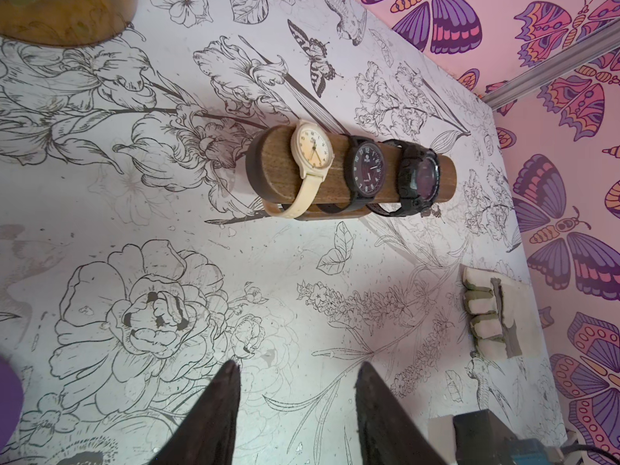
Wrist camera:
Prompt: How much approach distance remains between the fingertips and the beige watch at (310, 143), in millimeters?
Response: about 117 mm

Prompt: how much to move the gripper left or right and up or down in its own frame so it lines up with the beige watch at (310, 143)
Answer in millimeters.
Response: 7 mm to the right / 55 mm up

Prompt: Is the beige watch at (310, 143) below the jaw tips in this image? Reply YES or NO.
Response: NO

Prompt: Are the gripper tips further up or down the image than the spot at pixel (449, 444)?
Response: up

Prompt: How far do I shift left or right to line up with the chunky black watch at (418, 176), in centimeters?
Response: 10.3 cm to the right

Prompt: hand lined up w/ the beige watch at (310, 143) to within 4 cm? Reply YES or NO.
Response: NO

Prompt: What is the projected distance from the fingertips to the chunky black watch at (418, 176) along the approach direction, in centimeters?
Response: about 16.1 cm

